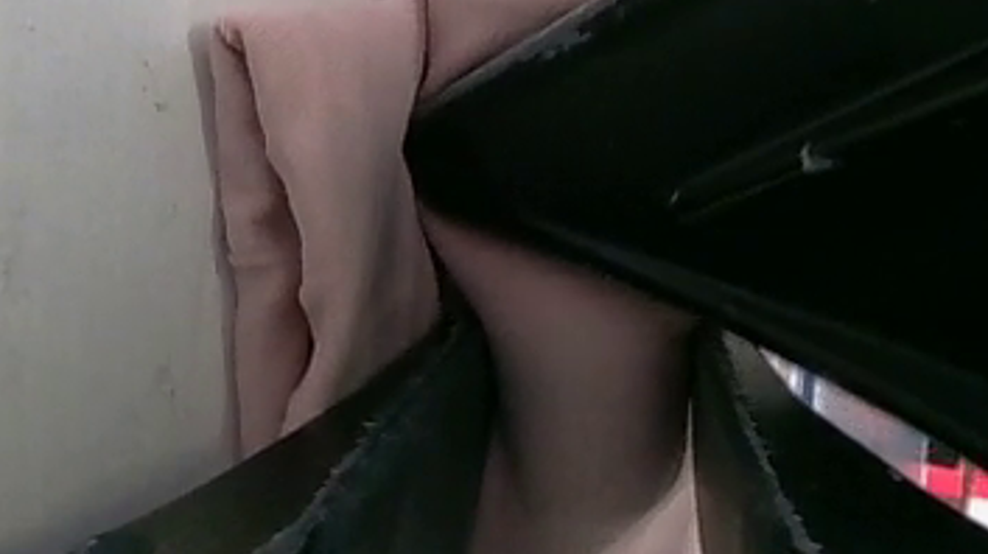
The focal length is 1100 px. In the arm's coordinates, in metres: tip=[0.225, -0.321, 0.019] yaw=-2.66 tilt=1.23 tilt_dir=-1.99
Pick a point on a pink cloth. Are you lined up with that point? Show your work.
Pink cloth: pixel (583, 530)
Going straight down, the gripper lands at: (463, 308)
Gap right in the picture ≈ -0.015 m (measured in the arm's xy plane; from this camera angle, the point appears right of the landing spot)
Gap up in the picture ≈ -0.020 m
Picture right, in the arm's axes = (cos(yaw), sin(yaw)) = (cos(-2.66), sin(-2.66)) = (-0.886, -0.463)
Picture up, in the arm's axes = (-sin(yaw), cos(yaw)) = (0.463, -0.886)
Move = gap right · picture right + gap up · picture up = -0.015 · (-0.886, -0.463) + (-0.020) · (0.463, -0.886) = (0.004, 0.025) m
New position = tip + move = (0.225, -0.321) + (0.004, 0.025) = (0.229, -0.296) m
Length of the move = √(0.004² + 0.025²) = 0.025 m
Lined up (within 0.02 m)? 0.025 ≥ 0.02, so no
